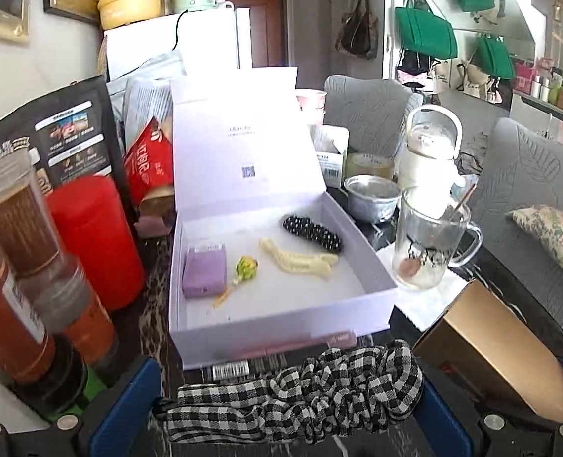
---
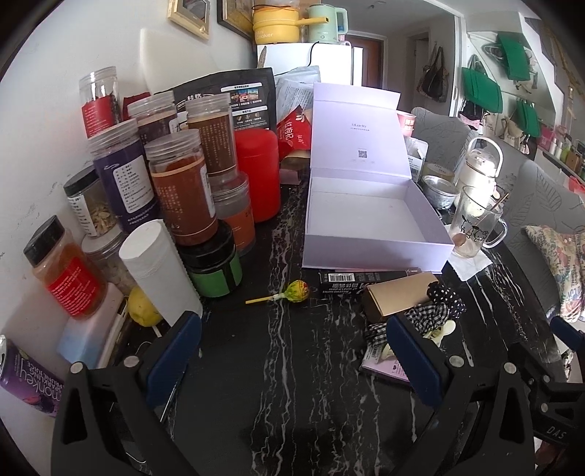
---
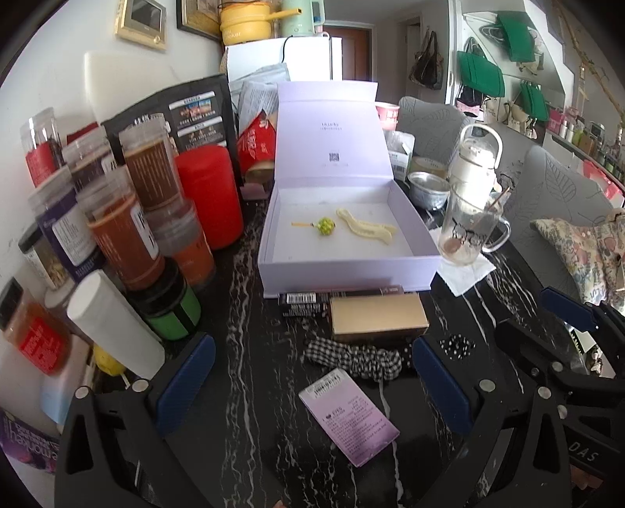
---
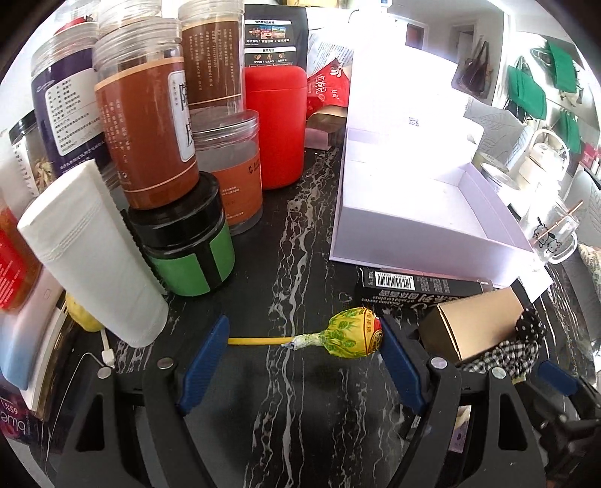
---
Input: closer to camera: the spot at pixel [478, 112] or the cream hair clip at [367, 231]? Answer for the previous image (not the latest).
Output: When the spot at pixel [478, 112] and the cream hair clip at [367, 231] are compared by distance to the camera, the closer is the cream hair clip at [367, 231].
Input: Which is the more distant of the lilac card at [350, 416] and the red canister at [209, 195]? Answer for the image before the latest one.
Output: For the lilac card at [350, 416] versus the red canister at [209, 195], the deeper object is the red canister.
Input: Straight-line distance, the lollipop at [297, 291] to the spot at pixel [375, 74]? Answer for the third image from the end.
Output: A string stretched from the lollipop at [297, 291] to the spot at pixel [375, 74] would measure 4167 millimetres.
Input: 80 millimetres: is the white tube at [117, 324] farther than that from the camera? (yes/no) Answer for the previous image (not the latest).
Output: Yes
